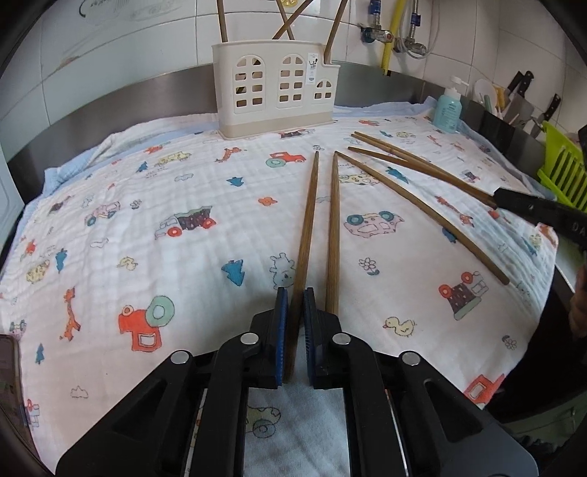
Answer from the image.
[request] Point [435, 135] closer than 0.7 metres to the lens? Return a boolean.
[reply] true
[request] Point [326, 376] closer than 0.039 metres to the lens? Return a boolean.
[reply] false
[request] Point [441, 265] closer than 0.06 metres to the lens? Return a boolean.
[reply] false
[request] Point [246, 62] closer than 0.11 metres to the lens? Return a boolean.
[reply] false
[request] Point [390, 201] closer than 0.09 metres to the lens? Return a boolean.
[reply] false
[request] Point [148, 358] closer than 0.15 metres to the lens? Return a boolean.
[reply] true
